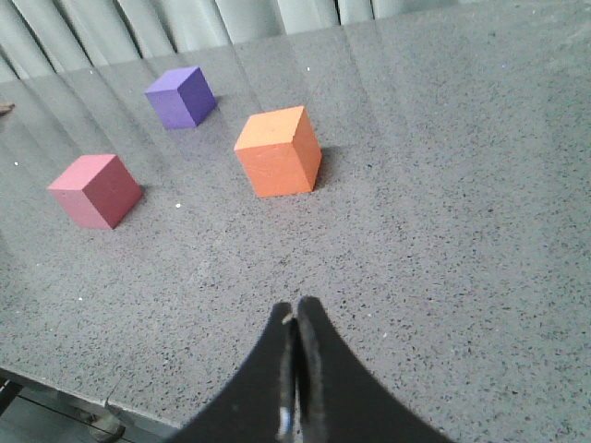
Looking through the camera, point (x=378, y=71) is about 0.567 metres away.
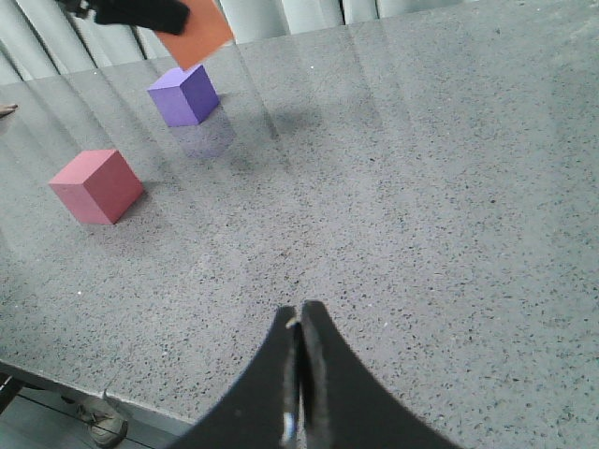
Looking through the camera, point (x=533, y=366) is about 0.240 metres away.
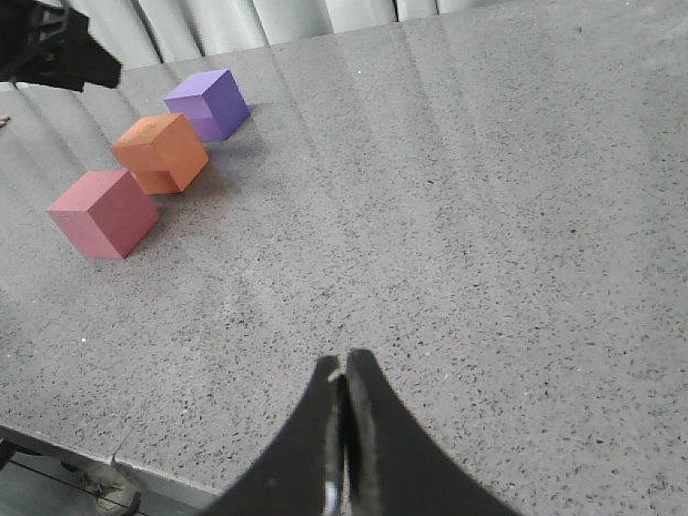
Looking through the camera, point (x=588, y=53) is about 0.484 metres away.
